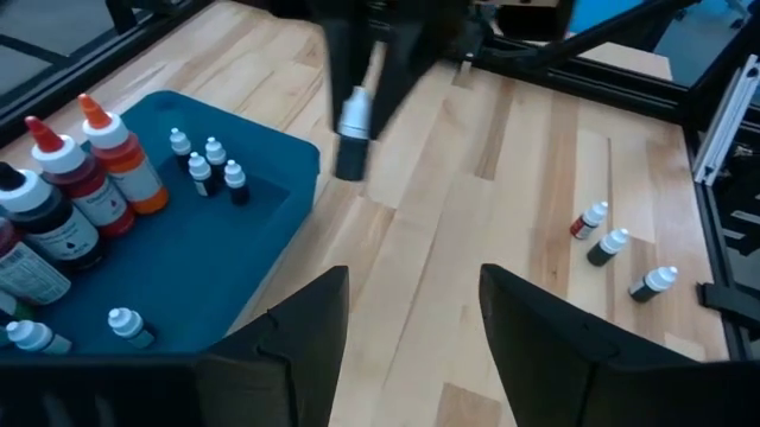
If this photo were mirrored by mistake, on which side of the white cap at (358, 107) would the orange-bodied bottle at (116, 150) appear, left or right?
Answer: right
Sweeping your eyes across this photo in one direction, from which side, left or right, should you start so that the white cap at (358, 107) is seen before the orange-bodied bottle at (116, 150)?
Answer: right
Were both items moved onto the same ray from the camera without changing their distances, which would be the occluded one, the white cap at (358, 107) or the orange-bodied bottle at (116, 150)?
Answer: the orange-bodied bottle
